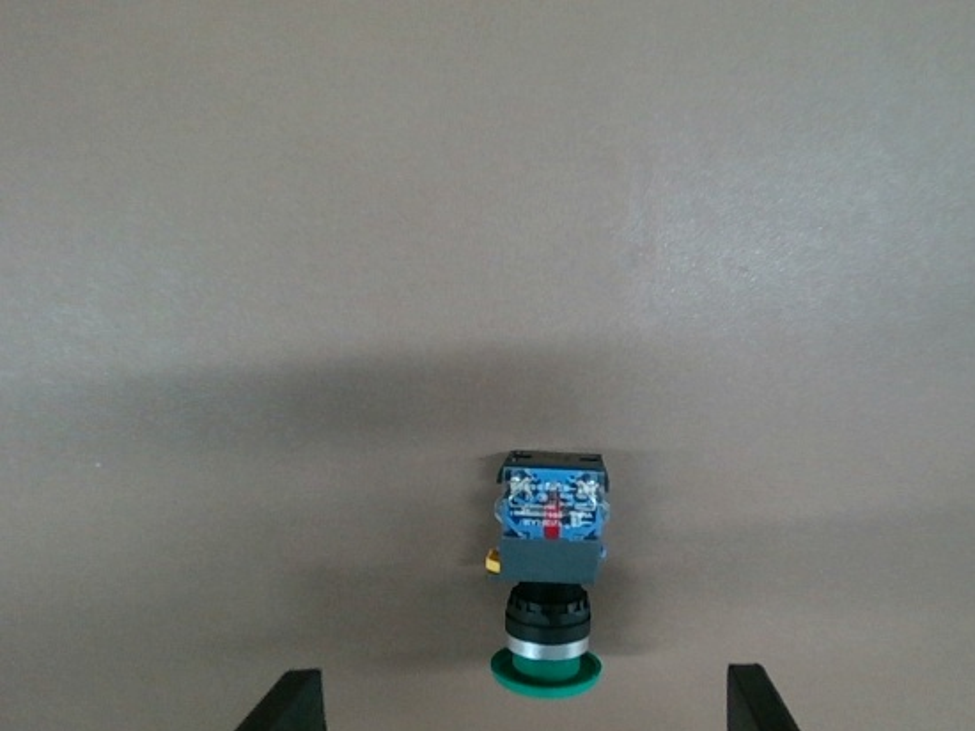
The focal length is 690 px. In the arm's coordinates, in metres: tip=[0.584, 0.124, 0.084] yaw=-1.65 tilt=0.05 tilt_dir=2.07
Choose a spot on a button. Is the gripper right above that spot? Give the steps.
Button: pixel (550, 542)
Going straight down, the gripper lands at: (543, 589)
Gap right in the image ≈ 0.003 m
Gap up in the image ≈ 0.017 m
Image right, in the arm's axes = (cos(yaw), sin(yaw)) = (cos(-1.65), sin(-1.65)) = (-0.079, -0.997)
Image up, in the arm's axes = (-sin(yaw), cos(yaw)) = (0.997, -0.079)
Move = gap right × image right + gap up × image up = 0.003 × (-0.079, -0.997) + 0.017 × (0.997, -0.079) = (0.017, -0.004) m
New position = tip + move = (0.584, 0.124) + (0.017, -0.004) = (0.601, 0.120) m
Distance to move = √(0.017² + (-0.004)²) = 0.017 m
Lined up (within 0.02 m)? 0.017 < 0.02, so yes
